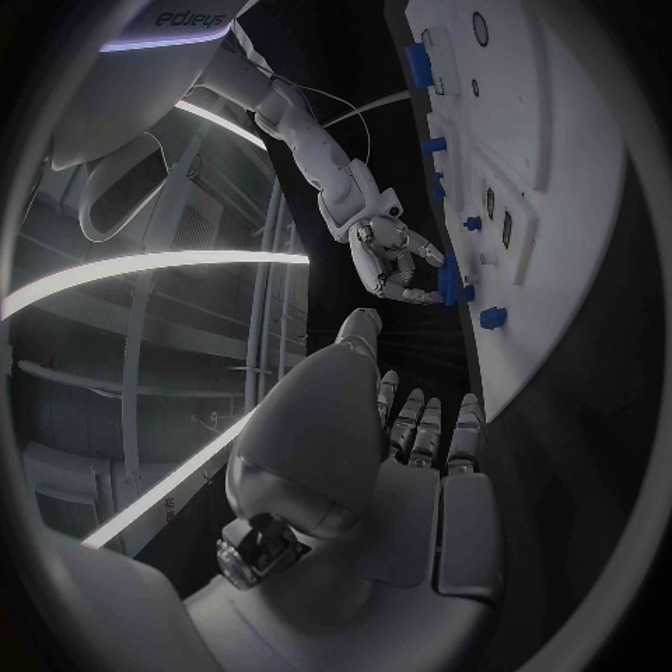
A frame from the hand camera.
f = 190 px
1. How far into the scene is the point at 203,293, counting from the camera? In feet, please. Number only.
6.0
2. What distance is the point at 259,353 from the camera at? In feet, please. Number only.
6.7
3. The point at 468,192 to the point at 193,294, how far? In feet, please. Number only.
7.7
4. The point at 196,433 is how far from the camera? In feet, please. Number only.
5.9
5. If I'm looking through this camera, how far away is the point at 468,192? In feet, please. Number only.
0.5
6. From this vantage point, how far off is the point at 508,326? In feet, please. Number only.
0.4
7. How much distance separates the camera from the point at 193,294? In feet, please. Number only.
5.7
